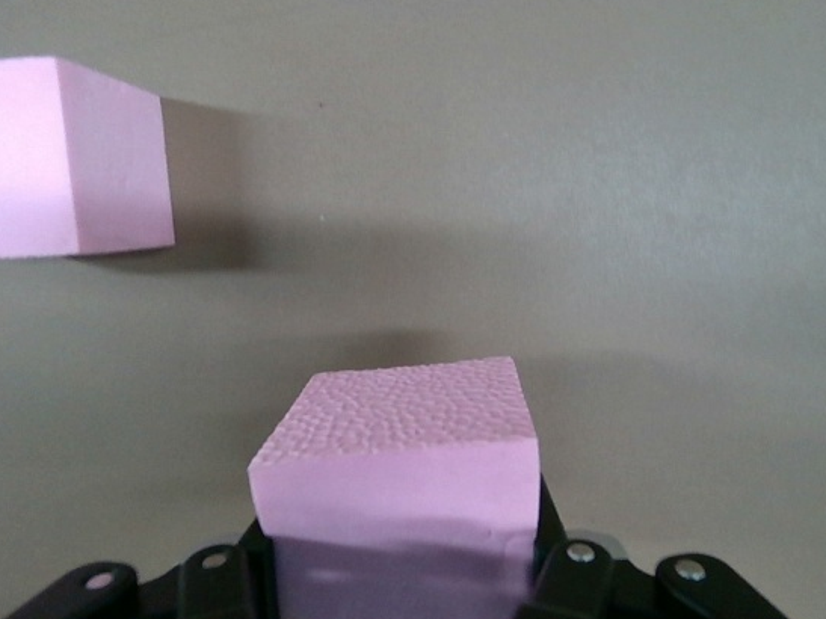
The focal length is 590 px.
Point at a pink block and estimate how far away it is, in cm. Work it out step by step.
Pixel: (394, 482)
Endpoints: (259, 520), (537, 495)
Apparent span = √((537 - 259)² + (520 - 495)²) = 279 px
Physical span ≈ 5.6 cm
Distance from the camera = focal length · physical span / apparent span = 590 · 5.6 / 279 = 11.8 cm
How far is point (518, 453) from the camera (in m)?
0.11
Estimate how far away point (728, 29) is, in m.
0.23
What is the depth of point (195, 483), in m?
0.25
